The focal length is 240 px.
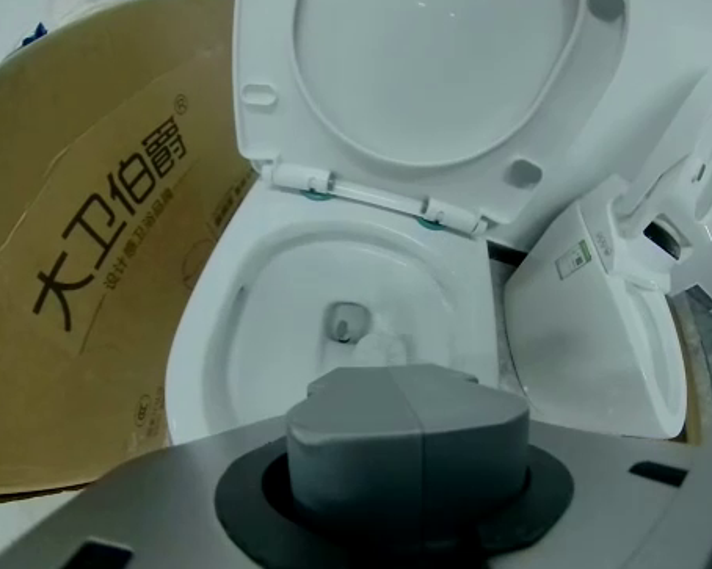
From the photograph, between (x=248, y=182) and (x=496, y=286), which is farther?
(x=496, y=286)

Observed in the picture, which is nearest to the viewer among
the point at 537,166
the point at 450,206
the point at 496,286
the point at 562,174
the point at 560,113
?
the point at 560,113

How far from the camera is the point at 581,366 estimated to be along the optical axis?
0.387 metres

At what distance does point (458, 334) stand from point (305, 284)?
9.58 inches

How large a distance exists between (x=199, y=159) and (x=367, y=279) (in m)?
0.399

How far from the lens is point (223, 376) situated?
9.65 inches

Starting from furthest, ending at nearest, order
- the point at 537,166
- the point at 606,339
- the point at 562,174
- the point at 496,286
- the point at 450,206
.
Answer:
the point at 496,286 → the point at 562,174 → the point at 606,339 → the point at 450,206 → the point at 537,166

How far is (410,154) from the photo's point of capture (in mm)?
238

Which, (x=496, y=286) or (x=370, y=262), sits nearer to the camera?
(x=370, y=262)

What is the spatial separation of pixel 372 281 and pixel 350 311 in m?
0.104

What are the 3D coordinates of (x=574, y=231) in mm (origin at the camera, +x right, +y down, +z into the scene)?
(526, -135, 425)

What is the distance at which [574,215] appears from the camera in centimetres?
43.8

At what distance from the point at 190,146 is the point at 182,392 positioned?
409mm

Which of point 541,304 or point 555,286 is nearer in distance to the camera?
point 555,286

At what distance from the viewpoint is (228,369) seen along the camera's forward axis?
257 millimetres

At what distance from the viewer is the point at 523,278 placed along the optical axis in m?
0.628

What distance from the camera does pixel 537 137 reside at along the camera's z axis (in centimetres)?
17.6

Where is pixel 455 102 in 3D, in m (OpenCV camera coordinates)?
(0.091, -0.181, 0.185)

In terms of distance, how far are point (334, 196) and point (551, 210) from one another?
0.674 metres

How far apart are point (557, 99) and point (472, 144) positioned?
98mm

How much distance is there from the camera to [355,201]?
31.9cm

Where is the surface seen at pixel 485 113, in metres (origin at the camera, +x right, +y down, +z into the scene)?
(0.122, -0.173, 0.183)

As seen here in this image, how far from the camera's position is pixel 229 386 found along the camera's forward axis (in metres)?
0.253
